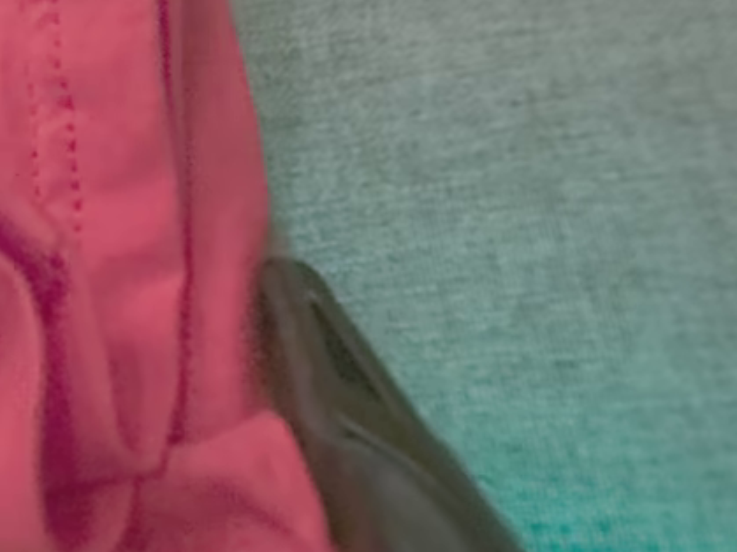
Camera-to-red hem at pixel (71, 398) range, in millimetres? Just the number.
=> 82
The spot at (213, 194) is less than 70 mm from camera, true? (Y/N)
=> N
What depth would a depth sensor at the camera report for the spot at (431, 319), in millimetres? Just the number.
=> 103
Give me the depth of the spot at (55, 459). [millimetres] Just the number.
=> 82
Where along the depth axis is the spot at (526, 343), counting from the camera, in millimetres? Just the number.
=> 103
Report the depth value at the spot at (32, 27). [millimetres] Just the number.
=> 92
